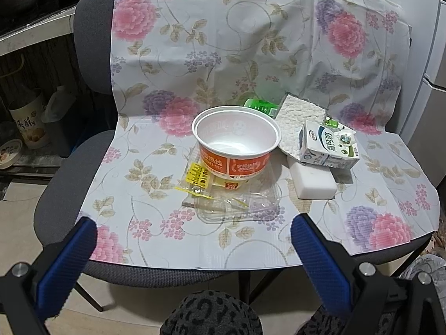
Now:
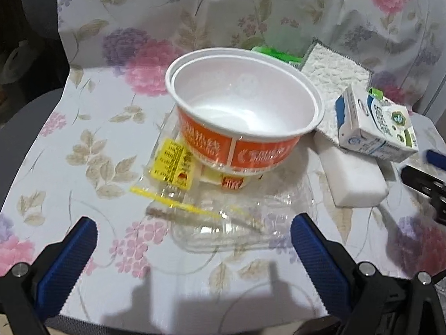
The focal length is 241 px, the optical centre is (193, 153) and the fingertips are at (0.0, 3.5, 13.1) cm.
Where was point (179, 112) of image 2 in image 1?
[200, 146]
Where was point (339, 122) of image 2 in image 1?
[300, 146]
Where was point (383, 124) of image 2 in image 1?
[331, 144]
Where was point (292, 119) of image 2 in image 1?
[264, 145]
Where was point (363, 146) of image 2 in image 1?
[315, 159]
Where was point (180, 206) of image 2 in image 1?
[202, 196]
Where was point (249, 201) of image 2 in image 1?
[241, 195]
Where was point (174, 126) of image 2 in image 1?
[196, 155]
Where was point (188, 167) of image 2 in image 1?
[206, 177]
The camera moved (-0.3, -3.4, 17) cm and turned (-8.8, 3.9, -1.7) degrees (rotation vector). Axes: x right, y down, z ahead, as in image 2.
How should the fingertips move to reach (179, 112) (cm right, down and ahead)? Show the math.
In image 1: (200, 146)
Lens distortion: small
Corrected for the turn = (200, 146) rotated by (8.8, -3.9, 1.7) degrees = (184, 108)
Disparity in x = 184 - 179 = 5 px, too small to triangulate
Depth by eye: about 19.5 cm
Right of the camera = (x - centre x) * depth / focal length = (179 - 193) * 19.5 / 241 = -1.1 cm
Down from the camera = (y - centre y) * depth / focal length = (112 - 153) * 19.5 / 241 = -3.3 cm
Offset = (right, down, depth) - fingertips = (-1.1, -3.3, 19.5) - (0.0, 3.5, 13.1) = (-1.1, -6.8, 6.4) cm
Between the fingers? no
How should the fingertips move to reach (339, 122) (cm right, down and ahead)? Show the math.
In image 1: (300, 146)
Lens distortion: too large to triangulate
Depth by eye: about 23.6 cm
Right of the camera: about 16.5 cm
Down from the camera: about -3.5 cm
Offset = (right, down, depth) - fingertips = (16.5, -3.5, 23.6) - (0.0, 3.5, 13.1) = (16.5, -7.0, 10.5) cm
Between the fingers? no
